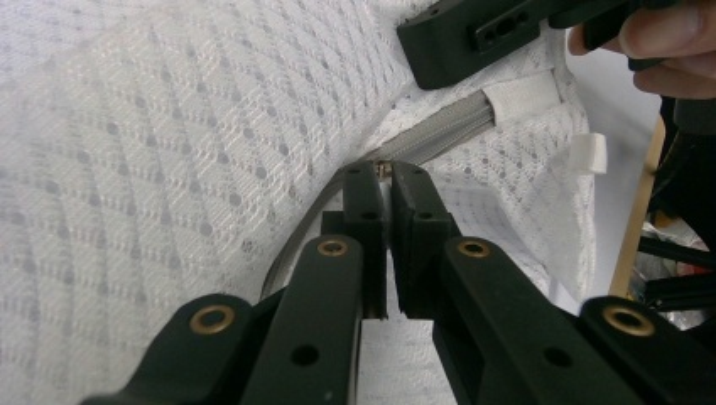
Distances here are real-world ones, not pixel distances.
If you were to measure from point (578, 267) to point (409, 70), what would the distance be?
104 millimetres

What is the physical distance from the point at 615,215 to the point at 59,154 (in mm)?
233

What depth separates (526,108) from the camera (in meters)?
0.14

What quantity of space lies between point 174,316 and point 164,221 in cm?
4.3

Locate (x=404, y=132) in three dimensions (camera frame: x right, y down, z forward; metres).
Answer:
(0.017, -0.025, 0.132)

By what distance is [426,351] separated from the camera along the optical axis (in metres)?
0.11

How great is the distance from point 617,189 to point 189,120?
0.22 metres

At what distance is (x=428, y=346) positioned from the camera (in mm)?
107

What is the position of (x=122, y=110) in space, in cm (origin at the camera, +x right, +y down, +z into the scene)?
(-6.4, -2.5, 10.0)

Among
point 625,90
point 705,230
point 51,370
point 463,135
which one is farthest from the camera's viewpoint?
point 705,230

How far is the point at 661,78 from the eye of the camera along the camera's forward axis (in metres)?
0.16

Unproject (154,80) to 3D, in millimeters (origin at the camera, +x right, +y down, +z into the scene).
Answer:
(-59, -36, 107)

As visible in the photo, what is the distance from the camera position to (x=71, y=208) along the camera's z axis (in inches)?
3.46

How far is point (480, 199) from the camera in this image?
13.8cm

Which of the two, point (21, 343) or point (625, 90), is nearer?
point (21, 343)

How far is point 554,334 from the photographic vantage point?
0.173ft

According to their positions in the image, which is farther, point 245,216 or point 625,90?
point 625,90

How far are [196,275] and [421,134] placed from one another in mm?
87

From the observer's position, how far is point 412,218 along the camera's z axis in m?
0.08

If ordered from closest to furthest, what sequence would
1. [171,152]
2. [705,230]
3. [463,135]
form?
1. [171,152]
2. [463,135]
3. [705,230]

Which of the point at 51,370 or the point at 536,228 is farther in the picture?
the point at 536,228

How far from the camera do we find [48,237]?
8.4 centimetres
